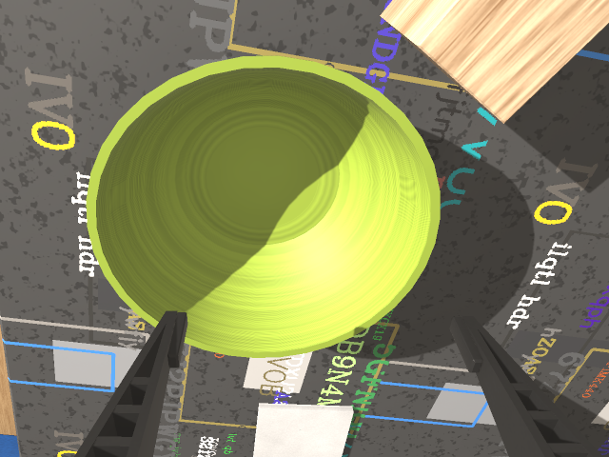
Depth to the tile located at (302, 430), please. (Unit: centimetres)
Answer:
28.2 centimetres
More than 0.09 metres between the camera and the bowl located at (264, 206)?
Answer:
Yes
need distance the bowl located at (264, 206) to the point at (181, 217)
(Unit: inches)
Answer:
1.3 inches
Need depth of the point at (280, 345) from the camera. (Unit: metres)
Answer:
0.193 metres
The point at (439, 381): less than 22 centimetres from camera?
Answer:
No
